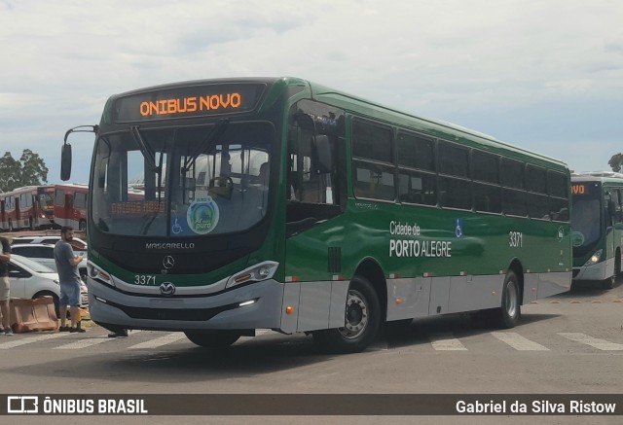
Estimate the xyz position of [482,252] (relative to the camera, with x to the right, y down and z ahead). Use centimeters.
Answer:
(313, 73, 1877)

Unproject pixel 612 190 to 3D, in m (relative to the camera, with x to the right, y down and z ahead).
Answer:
(9.61, -0.71, 32.69)

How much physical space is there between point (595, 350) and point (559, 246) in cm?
862

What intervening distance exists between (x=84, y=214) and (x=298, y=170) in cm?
4633

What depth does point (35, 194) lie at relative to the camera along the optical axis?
65062 mm

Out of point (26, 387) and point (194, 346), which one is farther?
point (194, 346)

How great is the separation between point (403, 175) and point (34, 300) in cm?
832

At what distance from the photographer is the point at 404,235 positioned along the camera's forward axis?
15.4 meters

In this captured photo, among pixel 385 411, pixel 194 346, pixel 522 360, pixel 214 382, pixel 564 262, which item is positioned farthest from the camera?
pixel 564 262

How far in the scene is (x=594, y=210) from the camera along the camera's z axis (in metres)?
31.5

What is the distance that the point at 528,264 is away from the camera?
70.3ft

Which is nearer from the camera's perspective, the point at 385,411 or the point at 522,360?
the point at 385,411

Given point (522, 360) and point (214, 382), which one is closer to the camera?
point (214, 382)

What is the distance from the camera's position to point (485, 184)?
755 inches

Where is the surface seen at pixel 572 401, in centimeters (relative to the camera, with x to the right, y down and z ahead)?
(255, 185, 1001)

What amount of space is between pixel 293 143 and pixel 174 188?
5.08 feet

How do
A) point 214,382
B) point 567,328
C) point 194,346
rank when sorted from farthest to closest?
point 567,328, point 194,346, point 214,382

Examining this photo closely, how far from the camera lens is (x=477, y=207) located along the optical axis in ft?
61.2

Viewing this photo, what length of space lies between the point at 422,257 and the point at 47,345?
6.18 metres

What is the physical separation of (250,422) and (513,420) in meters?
2.29

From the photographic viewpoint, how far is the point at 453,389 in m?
10.6

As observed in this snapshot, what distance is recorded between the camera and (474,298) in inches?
720

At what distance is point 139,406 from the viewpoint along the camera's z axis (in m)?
9.48
